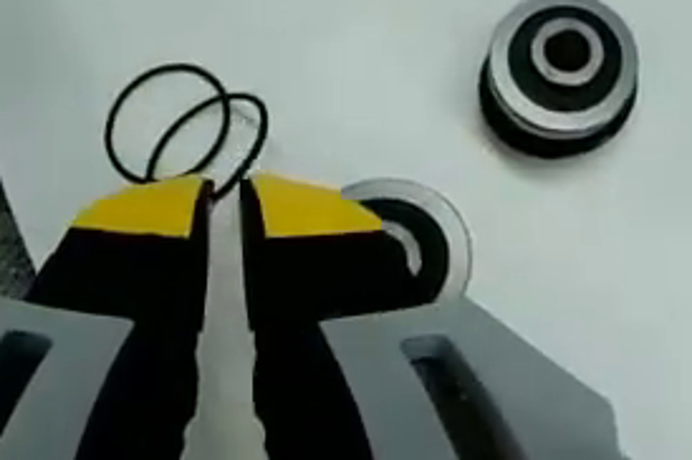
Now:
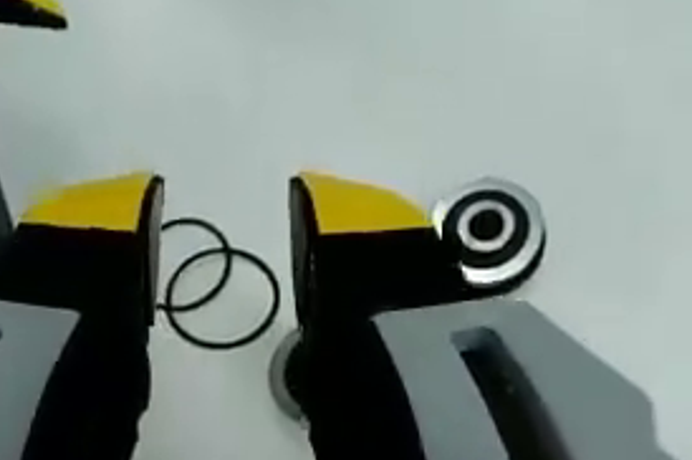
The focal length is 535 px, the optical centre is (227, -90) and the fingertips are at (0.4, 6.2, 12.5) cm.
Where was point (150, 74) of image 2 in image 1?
out of view
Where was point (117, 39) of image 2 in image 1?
out of view
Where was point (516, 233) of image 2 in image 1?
[608, 64]
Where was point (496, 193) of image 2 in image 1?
[580, 11]
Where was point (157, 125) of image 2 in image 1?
out of view
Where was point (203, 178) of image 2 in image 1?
[200, 25]
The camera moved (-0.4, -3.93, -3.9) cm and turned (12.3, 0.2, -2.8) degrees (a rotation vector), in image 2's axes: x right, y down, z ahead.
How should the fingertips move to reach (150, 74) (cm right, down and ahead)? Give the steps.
Match in image 1: out of view, so can't triangulate
Depth by eye ≈ 29.2 cm
Right of the camera ≈ -4.4 cm
Down from the camera ≈ 9.3 cm
Offset = (right, down, depth) − fingertips = (-4.4, 9.3, 29.2) − (0.4, 6.2, 12.5) = (-4.8, 3.1, 16.7) cm
Between the fingers? no
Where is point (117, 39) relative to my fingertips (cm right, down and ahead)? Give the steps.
Match in image 1: out of view, so can't triangulate
Depth by eye ≈ 32.8 cm
Right of the camera ≈ -7.0 cm
Down from the camera ≈ 8.2 cm
Offset = (right, down, depth) − fingertips = (-7.0, 8.2, 32.8) − (0.4, 6.2, 12.5) = (-7.4, 2.0, 20.3) cm
Between the fingers? no
